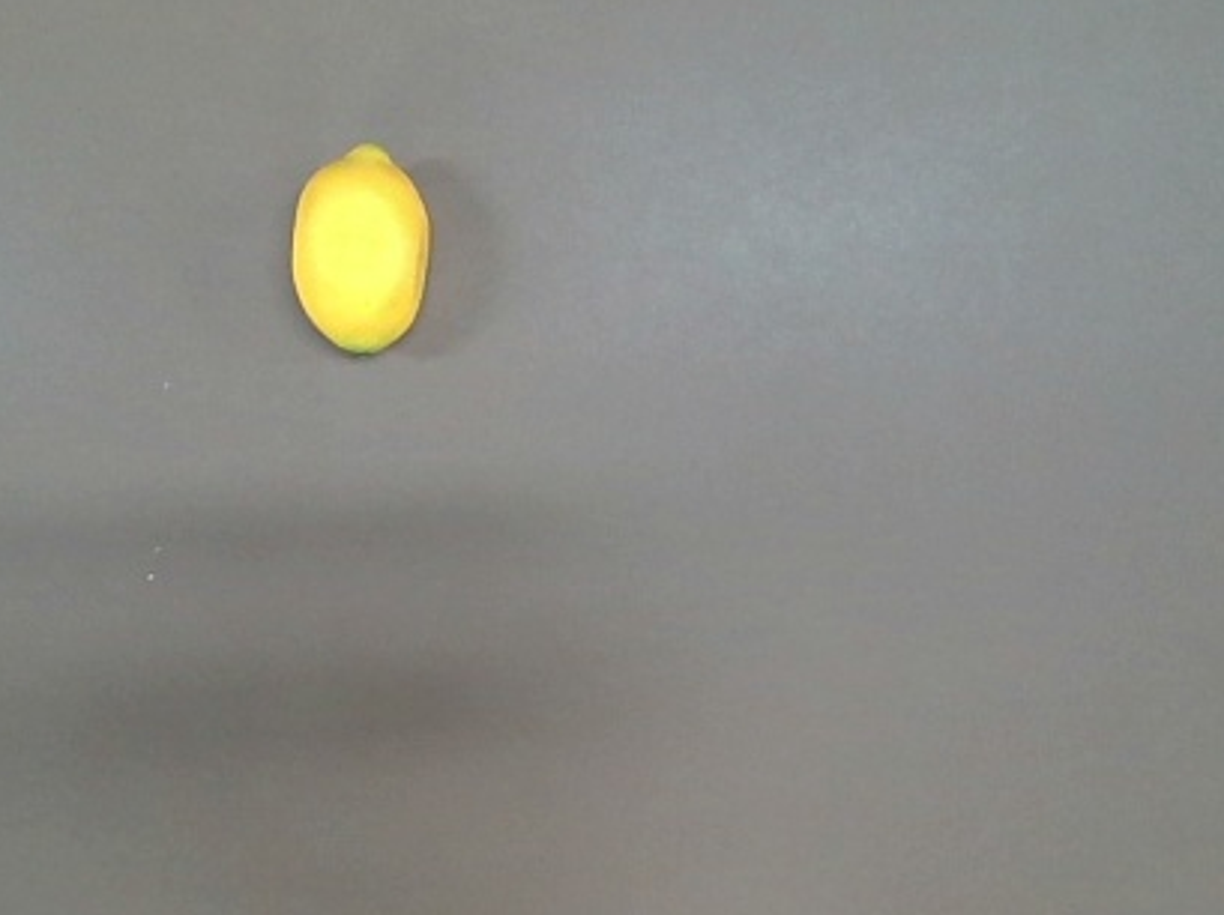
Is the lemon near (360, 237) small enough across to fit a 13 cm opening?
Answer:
Yes.
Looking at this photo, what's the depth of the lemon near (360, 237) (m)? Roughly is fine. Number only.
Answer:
0.50
